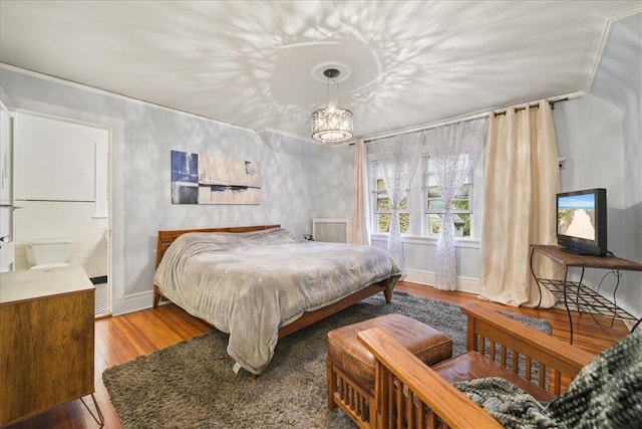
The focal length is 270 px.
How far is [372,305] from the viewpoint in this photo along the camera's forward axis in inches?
126

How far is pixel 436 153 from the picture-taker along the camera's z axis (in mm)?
4039

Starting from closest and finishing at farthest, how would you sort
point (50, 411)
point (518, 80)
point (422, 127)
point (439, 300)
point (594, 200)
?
point (50, 411) < point (594, 200) < point (518, 80) < point (439, 300) < point (422, 127)

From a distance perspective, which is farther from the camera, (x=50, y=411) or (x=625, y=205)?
(x=625, y=205)

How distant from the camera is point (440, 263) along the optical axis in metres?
3.93

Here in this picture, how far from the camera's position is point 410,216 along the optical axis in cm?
444

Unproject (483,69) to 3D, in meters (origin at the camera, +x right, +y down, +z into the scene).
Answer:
(1.53, -1.37, 2.55)

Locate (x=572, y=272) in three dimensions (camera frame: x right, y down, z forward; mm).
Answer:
(2966, 687, 3180)

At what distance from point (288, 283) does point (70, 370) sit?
129cm

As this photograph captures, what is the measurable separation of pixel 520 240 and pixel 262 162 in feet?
12.4

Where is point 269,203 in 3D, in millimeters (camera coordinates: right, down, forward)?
(-879, -188, 4582)

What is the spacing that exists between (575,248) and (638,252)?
1.89ft

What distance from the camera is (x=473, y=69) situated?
8.35ft

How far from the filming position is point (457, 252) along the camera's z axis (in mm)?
3961

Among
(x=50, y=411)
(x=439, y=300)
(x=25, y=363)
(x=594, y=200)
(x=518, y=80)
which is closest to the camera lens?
(x=25, y=363)

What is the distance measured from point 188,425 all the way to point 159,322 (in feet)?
5.62

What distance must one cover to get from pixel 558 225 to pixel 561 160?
824 millimetres

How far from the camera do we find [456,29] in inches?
77.7

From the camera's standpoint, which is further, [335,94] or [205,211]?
[205,211]

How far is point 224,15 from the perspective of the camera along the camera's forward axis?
6.00ft

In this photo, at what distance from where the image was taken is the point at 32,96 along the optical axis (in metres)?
2.56

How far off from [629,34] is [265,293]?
319cm

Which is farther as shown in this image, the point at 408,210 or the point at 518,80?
the point at 408,210
